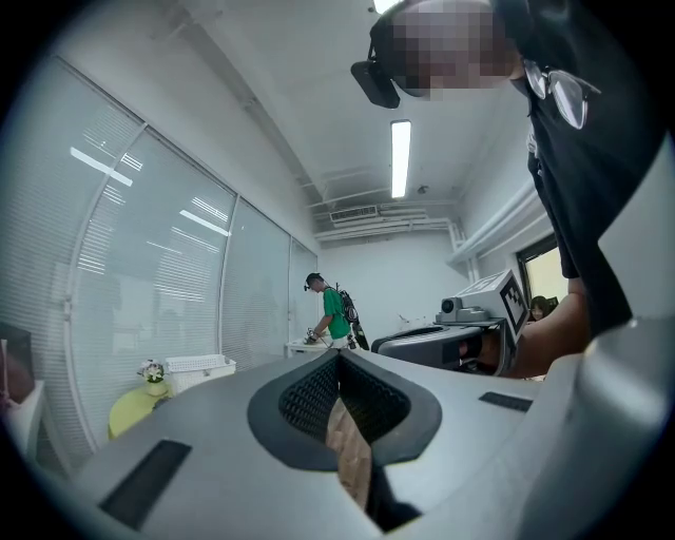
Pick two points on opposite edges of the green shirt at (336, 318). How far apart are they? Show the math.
Real size ≈ 61.0 cm
Edges: (328, 289), (341, 336)
Apparent size = √((341 - 328)² + (336 - 289)²) = 49 px
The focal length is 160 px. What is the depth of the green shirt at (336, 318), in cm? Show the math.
Distance = focal length · real size / apparent size = 160 · 61.0 / 49 = 199.2 cm
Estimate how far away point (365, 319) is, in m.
2.968
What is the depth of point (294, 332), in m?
2.215
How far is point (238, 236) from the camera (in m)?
1.419
